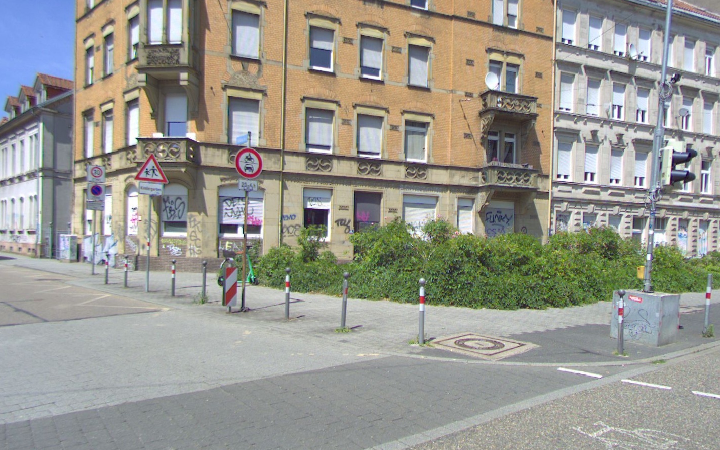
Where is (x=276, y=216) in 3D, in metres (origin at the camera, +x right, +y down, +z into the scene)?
(-3.39, -0.32, 20.64)

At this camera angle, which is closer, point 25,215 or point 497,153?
point 497,153

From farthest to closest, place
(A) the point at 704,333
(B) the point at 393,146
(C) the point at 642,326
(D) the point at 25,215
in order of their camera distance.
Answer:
1. (D) the point at 25,215
2. (B) the point at 393,146
3. (A) the point at 704,333
4. (C) the point at 642,326

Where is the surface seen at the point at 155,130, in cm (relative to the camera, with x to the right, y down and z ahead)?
(-801, -357, 2015)

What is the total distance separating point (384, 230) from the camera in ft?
45.5

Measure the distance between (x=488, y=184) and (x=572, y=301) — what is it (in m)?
12.4

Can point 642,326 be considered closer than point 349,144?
Yes

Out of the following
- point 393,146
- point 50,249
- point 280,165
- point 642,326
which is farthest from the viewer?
point 50,249

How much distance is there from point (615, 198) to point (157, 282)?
23415mm

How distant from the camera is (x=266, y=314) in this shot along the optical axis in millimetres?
9605

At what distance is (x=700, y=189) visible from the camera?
29.3 m

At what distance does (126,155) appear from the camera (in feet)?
70.2

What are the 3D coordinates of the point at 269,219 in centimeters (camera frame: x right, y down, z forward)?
(-365, -20, 2057)

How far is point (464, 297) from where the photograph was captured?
10868mm

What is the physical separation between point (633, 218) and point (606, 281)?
56.2 feet

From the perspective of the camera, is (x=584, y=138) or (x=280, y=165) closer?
(x=280, y=165)

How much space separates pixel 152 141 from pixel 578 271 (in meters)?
15.5

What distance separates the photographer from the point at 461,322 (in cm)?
884

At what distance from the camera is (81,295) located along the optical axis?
1233cm

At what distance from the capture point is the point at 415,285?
11.7 meters

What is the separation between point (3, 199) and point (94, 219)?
17319 millimetres

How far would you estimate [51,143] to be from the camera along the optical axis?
97.9ft

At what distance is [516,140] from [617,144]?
6.64 metres
